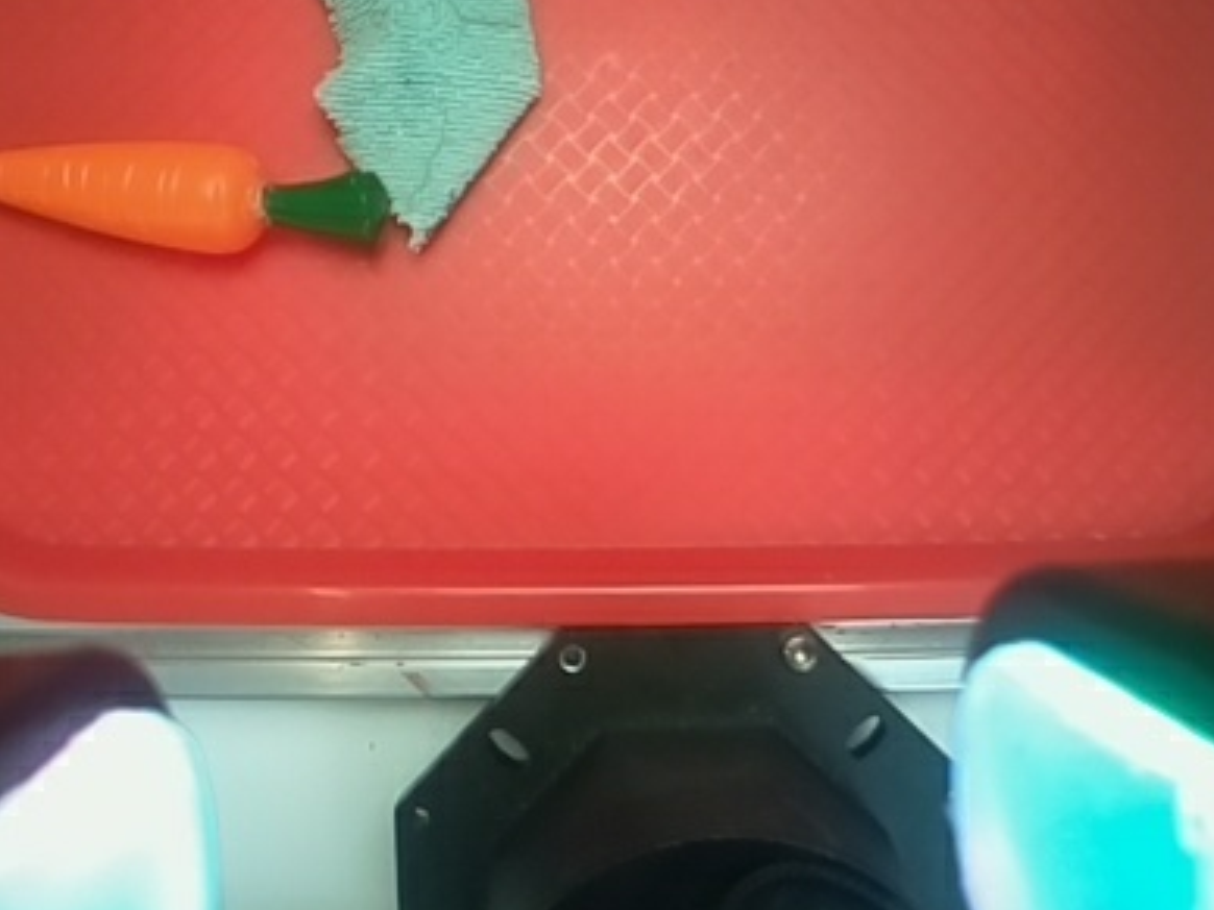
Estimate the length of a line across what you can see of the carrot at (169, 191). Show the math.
Physical span ≈ 2.7 cm
Endpoints: (162, 249), (175, 144)
Span in pixels = √((175 - 162)² + (249 - 144)²) = 106 px
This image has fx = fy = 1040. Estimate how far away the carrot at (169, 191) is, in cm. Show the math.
Distance = focal length × physical span / span in pixels = 1040 × 2.7 / 106 = 26.5 cm
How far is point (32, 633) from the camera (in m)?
0.273
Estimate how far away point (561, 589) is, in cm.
26.0
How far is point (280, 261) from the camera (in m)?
0.277
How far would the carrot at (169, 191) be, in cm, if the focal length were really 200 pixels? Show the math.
Distance = focal length × physical span / span in pixels = 200 × 2.7 / 106 = 5.1 cm
